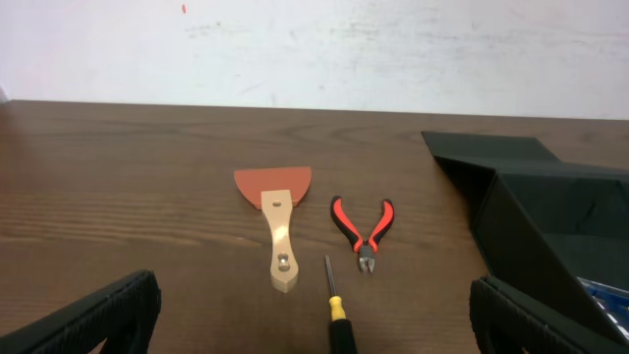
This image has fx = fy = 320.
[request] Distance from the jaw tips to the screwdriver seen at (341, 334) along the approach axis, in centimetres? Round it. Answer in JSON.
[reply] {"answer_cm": 9}
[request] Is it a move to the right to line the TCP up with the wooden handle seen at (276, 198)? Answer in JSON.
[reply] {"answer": false}
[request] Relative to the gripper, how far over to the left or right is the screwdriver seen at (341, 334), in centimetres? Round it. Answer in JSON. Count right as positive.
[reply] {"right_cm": 2}
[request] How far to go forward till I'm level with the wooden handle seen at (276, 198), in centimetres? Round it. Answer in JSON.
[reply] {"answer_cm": 25}
